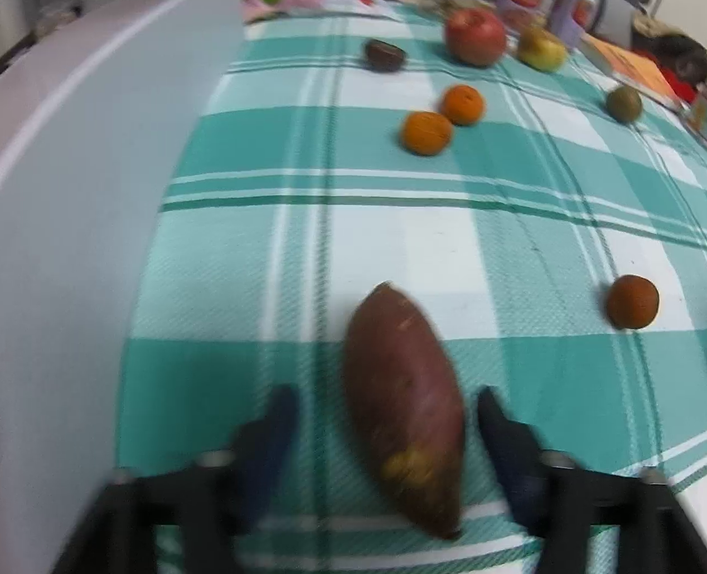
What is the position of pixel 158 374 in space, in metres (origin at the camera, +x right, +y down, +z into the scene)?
(-0.087, 0.037, 0.131)

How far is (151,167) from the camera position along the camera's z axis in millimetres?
162

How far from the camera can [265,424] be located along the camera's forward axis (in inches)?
3.53

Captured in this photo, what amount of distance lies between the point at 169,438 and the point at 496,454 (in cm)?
12.3

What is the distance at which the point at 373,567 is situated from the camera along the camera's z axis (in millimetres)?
96

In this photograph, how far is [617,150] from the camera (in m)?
0.240

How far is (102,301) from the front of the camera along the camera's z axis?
0.121 m

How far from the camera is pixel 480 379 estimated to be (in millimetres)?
134

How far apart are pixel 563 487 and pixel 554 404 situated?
81 millimetres

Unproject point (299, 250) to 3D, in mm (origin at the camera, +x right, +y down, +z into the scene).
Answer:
(-26, -18, 164)

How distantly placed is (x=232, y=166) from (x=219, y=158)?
0.048ft

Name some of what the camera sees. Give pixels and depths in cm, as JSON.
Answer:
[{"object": "reddish-brown tapered sweet potato", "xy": [402, 408], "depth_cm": 9.6}]

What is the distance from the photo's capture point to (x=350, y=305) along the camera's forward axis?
0.493 feet

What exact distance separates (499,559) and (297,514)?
0.270ft

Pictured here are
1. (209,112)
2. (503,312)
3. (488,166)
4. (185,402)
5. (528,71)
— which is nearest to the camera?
(185,402)

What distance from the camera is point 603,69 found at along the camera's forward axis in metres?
0.372

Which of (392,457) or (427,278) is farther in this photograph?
(427,278)
